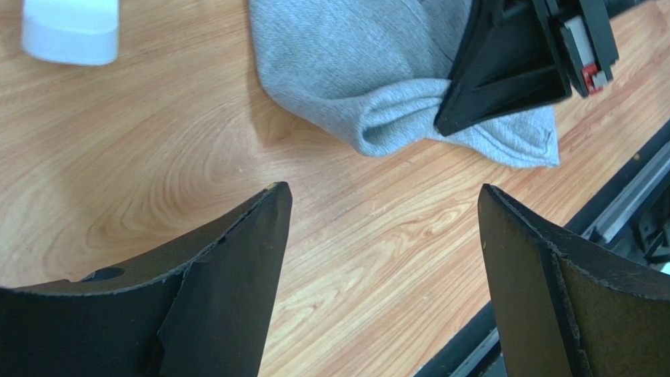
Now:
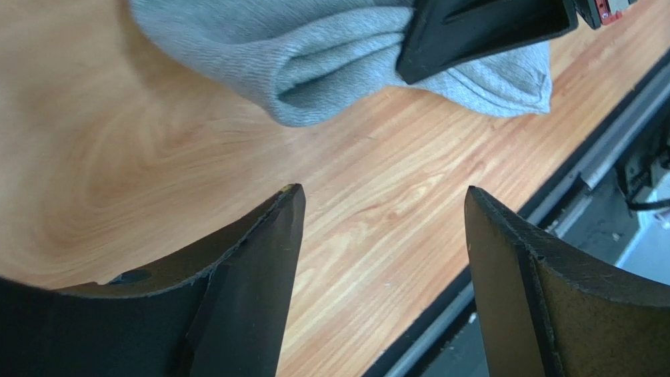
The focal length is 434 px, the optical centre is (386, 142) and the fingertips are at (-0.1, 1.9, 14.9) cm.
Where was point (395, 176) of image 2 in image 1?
[430, 198]
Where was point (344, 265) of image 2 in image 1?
[388, 270]
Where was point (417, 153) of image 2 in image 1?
[449, 181]
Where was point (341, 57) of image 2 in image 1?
[399, 112]
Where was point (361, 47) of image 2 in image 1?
[412, 106]
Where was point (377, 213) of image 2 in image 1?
[416, 228]
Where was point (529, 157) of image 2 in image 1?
[546, 201]
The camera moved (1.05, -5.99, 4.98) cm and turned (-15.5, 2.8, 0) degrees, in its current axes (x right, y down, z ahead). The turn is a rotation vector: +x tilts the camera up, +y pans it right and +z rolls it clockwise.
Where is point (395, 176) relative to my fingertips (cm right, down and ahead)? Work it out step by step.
In image 1: (430, 198)
Lens distortion: small
Corrected for the turn = (430, 198) rotated by (15.5, -2.8, 0) degrees = (409, 80)
Parallax in y = 80 - 176 = -96 px
Pixels from centre = 80 - 142 = -62 px
Depth = (focal length * move down - pixels from centre * move ahead) / parallax = (434 * (-5.99) - (-62) * 4.98) / (-96) = (-2599.66 - (-308.76)) / (-96) = -2290.9 / (-96) = 23.9 cm
Right of the camera = (x - centre x) * depth / focal length = (395 - 386) * 23.9 / 434 = 0.5 cm
Down from the camera = (y - centre y) * depth / focal length = (176 - 142) * 23.9 / 434 = 1.9 cm
Offset = (right, down, depth) - fingertips = (0.5, 1.9, 23.9) - (-0.1, 1.9, 14.9) = (0.6, 0.0, 9.0) cm
Between the fingers? no
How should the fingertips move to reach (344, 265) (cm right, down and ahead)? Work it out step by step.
In image 1: (388, 270)
Lens distortion: small
Corrected for the turn = (388, 270) rotated by (15.5, -2.8, 0) degrees = (367, 149)
Parallax in y = 149 - 265 = -116 px
Pixels from centre = 149 - 142 = 7 px
Depth = (focal length * move down - pixels from centre * move ahead) / parallax = (434 * (-5.99) - 7 * 4.98) / (-116) = (-2599.66 - 34.86) / (-116) = -2634.52 / (-116) = 22.7 cm
Right of the camera = (x - centre x) * depth / focal length = (344 - 386) * 22.7 / 434 = -2.2 cm
Down from the camera = (y - centre y) * depth / focal length = (265 - 142) * 22.7 / 434 = 6.4 cm
Offset = (right, down, depth) - fingertips = (-2.2, 6.4, 22.7) - (-0.1, 1.9, 14.9) = (-2.1, 4.5, 7.8) cm
Between the fingers? no
